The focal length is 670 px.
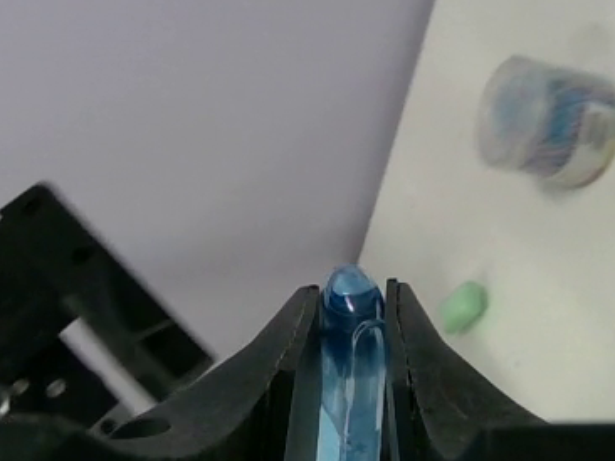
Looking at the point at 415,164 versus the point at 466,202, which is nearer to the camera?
the point at 466,202

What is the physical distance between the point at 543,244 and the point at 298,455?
311 millimetres

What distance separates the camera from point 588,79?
325 mm

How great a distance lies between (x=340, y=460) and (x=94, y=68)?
1.844 ft

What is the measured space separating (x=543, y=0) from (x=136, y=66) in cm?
39.0

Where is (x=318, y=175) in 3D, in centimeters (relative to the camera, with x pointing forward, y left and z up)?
(71.3, -1.3, 5.8)

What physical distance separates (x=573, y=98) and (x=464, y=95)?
0.21 metres

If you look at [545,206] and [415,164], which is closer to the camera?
[545,206]

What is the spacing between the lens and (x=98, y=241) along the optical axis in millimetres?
265

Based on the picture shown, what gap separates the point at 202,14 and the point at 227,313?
328mm

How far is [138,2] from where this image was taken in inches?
24.52

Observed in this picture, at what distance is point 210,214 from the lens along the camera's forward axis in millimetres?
717

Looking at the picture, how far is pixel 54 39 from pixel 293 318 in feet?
1.93

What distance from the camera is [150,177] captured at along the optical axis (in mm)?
693

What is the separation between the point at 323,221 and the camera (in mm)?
736

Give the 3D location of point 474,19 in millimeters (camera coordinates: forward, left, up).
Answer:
(525, -136, 172)

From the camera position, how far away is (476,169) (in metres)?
0.48

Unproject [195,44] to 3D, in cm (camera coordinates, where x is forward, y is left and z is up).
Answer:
(64.4, 10.6, 17.7)

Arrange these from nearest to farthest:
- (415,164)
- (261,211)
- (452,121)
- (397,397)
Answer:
1. (397,397)
2. (452,121)
3. (415,164)
4. (261,211)

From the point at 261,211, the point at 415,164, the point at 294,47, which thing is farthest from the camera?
the point at 261,211

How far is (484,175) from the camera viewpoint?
1.515 feet

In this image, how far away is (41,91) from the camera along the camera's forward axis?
25.46 inches

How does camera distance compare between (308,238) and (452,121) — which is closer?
(452,121)
